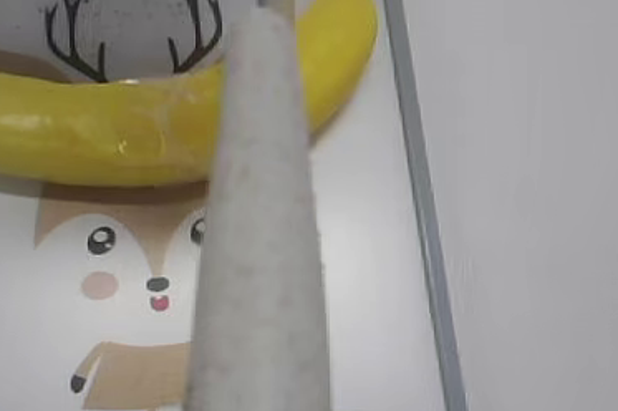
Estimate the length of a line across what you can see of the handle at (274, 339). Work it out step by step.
Real span ≈ 1.7 cm
Edges: (193, 339), (327, 339)
Span in the image = 327 − 193 = 134 px
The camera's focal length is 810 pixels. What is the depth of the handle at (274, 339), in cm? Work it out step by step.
Distance = focal length × real span ÷ span in the image = 810 × 1.7 ÷ 134 = 10.3 cm
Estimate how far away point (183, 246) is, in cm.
30.7
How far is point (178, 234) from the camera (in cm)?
30.8
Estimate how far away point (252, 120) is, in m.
0.11
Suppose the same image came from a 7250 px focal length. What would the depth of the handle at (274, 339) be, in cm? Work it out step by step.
Distance = focal length × real span ÷ span in the image = 7250 × 1.7 ÷ 134 = 92.0 cm
